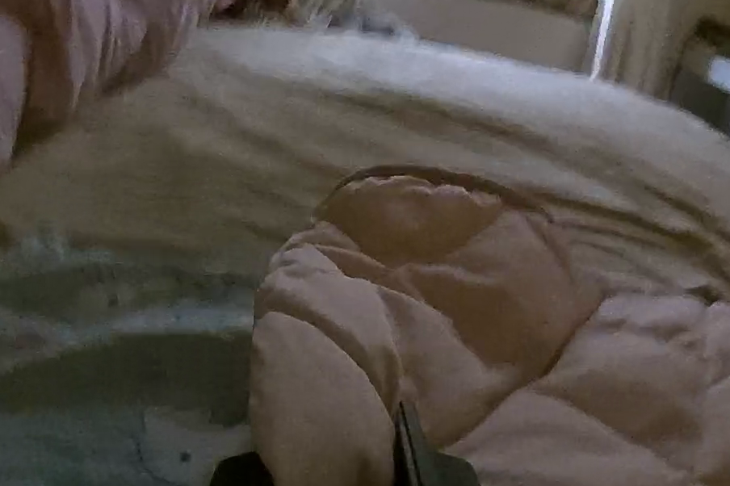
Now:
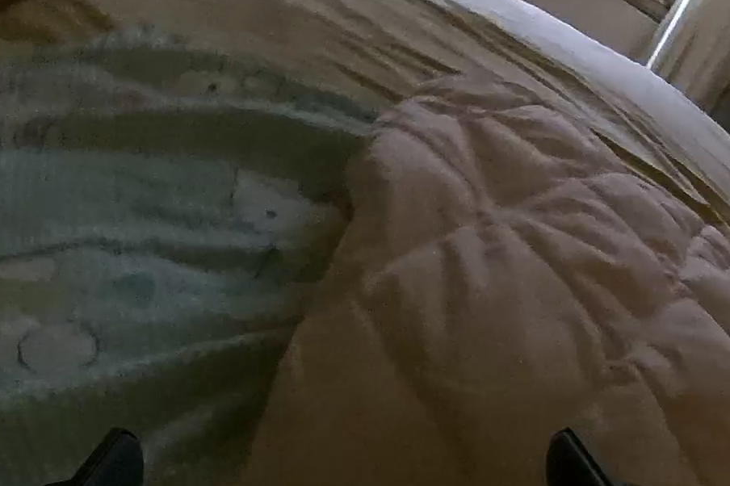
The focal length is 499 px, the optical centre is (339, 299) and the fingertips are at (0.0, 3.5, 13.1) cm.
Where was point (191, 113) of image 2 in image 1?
[85, 351]
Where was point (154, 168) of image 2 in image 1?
[63, 425]
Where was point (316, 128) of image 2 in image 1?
[211, 337]
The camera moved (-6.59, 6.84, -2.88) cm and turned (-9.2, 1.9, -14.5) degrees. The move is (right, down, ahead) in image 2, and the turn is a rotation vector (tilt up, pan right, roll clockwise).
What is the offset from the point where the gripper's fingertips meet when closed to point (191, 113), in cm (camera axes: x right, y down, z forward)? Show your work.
Same point in image 1: (85, 351)
Lens distortion: too large to triangulate
Depth ≈ 30.4 cm
Right of the camera ≈ -9.8 cm
Down from the camera ≈ -12.3 cm
Offset = (right, down, depth) − fingertips = (-9.8, -12.3, 30.4) − (0.0, 3.5, 13.1) = (-9.8, -15.8, 17.3) cm
If I closed now, would that point be between the fingertips? no
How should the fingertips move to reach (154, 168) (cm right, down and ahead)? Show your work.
Same point in image 1: (63, 425)
Lens distortion: too large to triangulate
Depth ≈ 27.7 cm
Right of the camera ≈ -11.0 cm
Down from the camera ≈ -7.8 cm
Offset = (right, down, depth) − fingertips = (-11.0, -7.8, 27.7) − (0.0, 3.5, 13.1) = (-11.0, -11.3, 14.6) cm
If I closed now, would that point be between the fingertips? no
